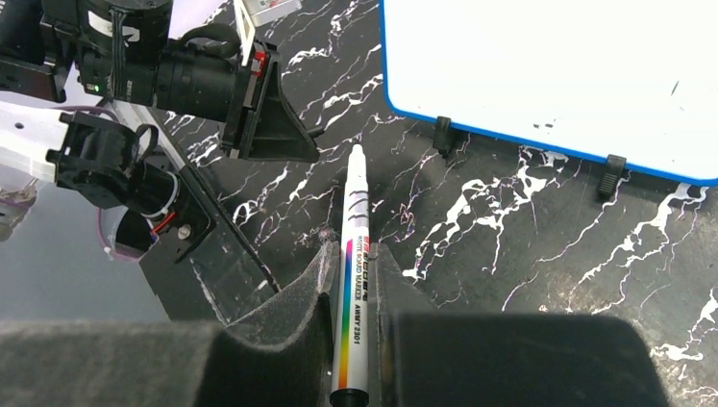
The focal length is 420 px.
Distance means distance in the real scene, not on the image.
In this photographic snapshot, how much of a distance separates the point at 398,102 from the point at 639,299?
0.270m

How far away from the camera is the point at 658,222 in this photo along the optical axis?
0.308 metres

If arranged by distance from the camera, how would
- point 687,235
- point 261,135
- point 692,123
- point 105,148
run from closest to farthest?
point 692,123
point 687,235
point 261,135
point 105,148

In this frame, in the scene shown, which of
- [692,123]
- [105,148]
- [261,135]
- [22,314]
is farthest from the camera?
[22,314]

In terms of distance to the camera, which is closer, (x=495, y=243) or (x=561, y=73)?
(x=561, y=73)

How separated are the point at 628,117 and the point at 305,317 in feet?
1.026

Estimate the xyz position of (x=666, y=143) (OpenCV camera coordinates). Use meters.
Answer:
(0.222, -0.043, 0.288)

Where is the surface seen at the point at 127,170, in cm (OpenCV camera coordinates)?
(-25.6, -3.6, 46.9)

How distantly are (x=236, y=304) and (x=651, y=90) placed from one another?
42.3 centimetres

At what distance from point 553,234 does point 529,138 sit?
84 millimetres

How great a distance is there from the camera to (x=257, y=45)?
0.339 metres

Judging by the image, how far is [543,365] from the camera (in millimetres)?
31

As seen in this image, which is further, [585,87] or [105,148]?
[105,148]

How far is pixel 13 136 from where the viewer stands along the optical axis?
16.49 inches

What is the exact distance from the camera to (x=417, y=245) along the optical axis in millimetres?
389

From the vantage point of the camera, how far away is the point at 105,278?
566mm

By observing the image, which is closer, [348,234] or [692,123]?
[348,234]

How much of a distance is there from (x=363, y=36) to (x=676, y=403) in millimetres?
481

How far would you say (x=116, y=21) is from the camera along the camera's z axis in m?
0.271

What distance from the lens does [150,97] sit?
13.37 inches

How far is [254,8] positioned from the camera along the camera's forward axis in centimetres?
31.3

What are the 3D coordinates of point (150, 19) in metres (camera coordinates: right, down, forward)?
(-0.138, -0.122, 0.280)

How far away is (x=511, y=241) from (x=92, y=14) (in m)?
0.349
